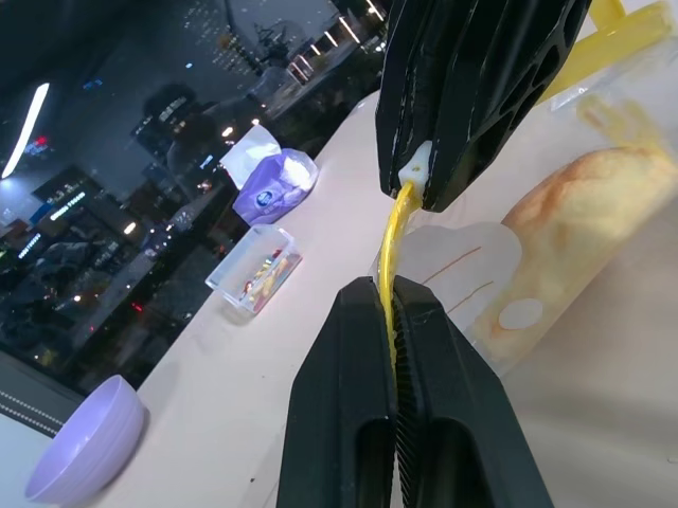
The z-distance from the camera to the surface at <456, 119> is 7.9 centimetres.
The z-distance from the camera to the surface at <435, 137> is 8.4 centimetres.
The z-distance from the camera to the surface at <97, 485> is 40.1 centimetres.
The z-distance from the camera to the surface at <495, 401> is 6.2 centimetres.
